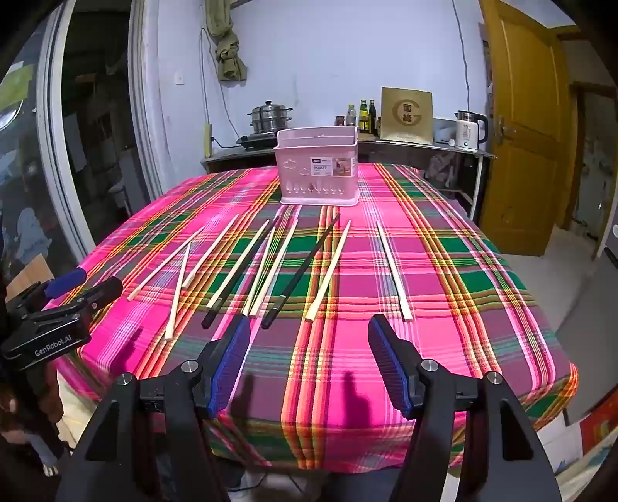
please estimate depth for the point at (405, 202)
That's 40.9 centimeters.
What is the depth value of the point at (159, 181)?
114.1 centimeters or so.
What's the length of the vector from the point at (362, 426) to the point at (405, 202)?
My estimate is 38.6 centimeters.
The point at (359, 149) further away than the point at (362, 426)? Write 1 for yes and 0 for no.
1
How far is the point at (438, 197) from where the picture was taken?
I'd estimate 41.7 centimeters.
